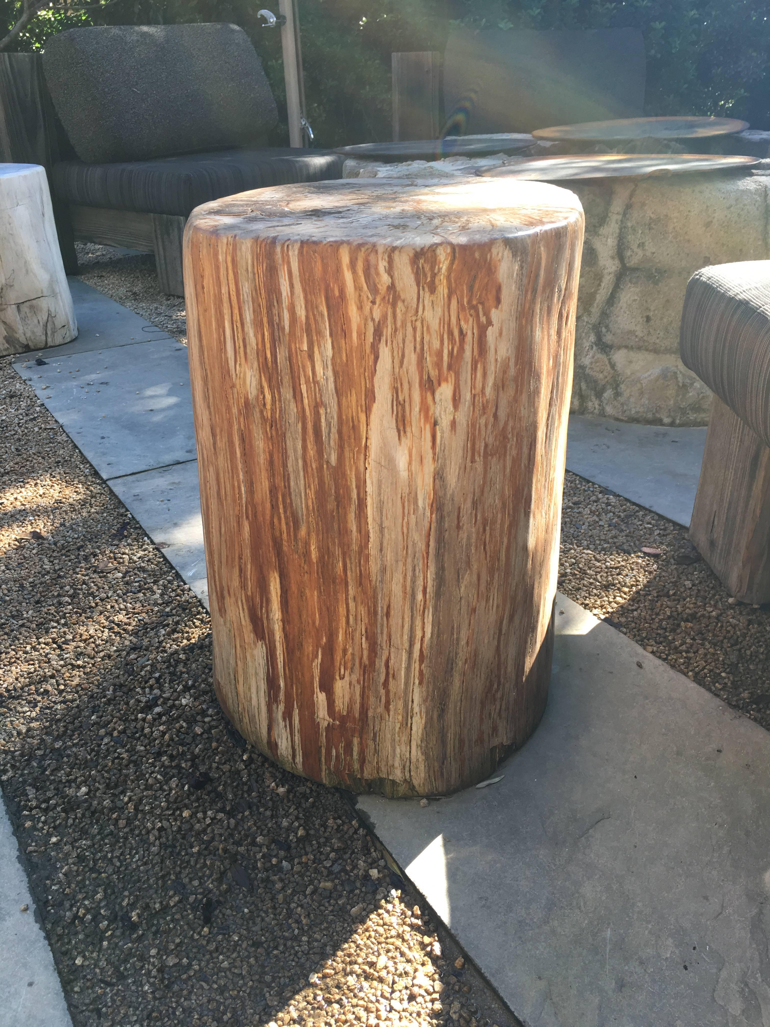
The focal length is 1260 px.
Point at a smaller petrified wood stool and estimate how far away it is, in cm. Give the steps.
Location: (385, 466)
Edge pixels: (380, 790), (385, 184)
Span in the image = √((385 − 380)² + (790 − 184)²) = 606 px
Physical span ≈ 59.3 cm
Distance from the camera = focal length × physical span ÷ span in the image = 1260 × 59.3 ÷ 606 = 123.3 cm
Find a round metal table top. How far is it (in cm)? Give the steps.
Location: (616, 165)
Edge pixels: (480, 172), (758, 161)
Span in the image = √((758 − 480)² + (172 − 161)²) = 278 px
Physical span ≈ 42.4 cm
Distance from the camera = focal length × physical span ÷ span in the image = 1260 × 42.4 ÷ 278 = 192.2 cm
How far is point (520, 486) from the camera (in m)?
1.25
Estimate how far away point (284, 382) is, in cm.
119.4
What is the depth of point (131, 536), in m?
1.72
